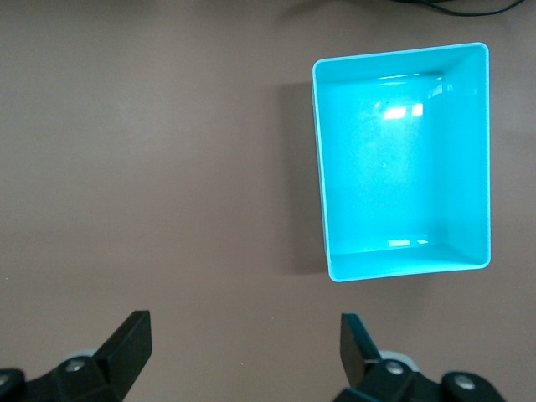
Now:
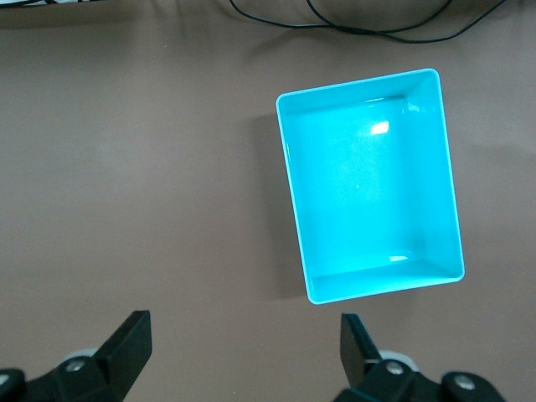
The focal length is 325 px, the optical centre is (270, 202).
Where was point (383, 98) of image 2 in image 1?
[420, 74]
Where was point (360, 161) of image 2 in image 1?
[390, 139]
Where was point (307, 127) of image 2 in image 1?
[338, 99]
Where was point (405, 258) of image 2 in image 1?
[427, 241]
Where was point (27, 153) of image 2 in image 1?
[40, 106]
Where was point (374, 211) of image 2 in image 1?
[399, 192]
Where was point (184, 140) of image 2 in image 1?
[208, 103]
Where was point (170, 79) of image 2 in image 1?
[196, 36]
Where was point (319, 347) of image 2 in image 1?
[331, 324]
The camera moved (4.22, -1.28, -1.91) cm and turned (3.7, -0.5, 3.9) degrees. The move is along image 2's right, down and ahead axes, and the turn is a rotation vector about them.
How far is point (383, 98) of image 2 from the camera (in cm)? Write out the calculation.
In image 1: (420, 74)
Lens distortion: small
With the camera's turn undone = (420, 74) rotated by (-3.7, 0.5, -3.9) degrees = (412, 88)
Shift in x = 412 − 383 = 29 px
Pixels from centre = 412 − 270 = 142 px
Depth = (focal length × move right − pixels from centre × move ahead) ÷ shift = (325 × 4.22 − 142 × (-1.91)) ÷ 29 = (1371.5 − (-271.22)) ÷ 29 = 1642.72 ÷ 29 = 56.6 cm
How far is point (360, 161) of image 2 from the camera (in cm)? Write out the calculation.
In image 1: (390, 139)
Lens distortion: small
With the camera's turn undone = (390, 139) rotated by (-3.7, 0.5, -3.9) degrees = (388, 152)
Shift in x = 388 − 360 = 28 px
Pixels from centre = 388 − 270 = 118 px
Depth = (focal length × move right − pixels from centre × move ahead) ÷ shift = (325 × 4.22 − 118 × (-1.91)) ÷ 28 = (1371.5 − (-225.38)) ÷ 28 = 1596.88 ÷ 28 = 57.0 cm
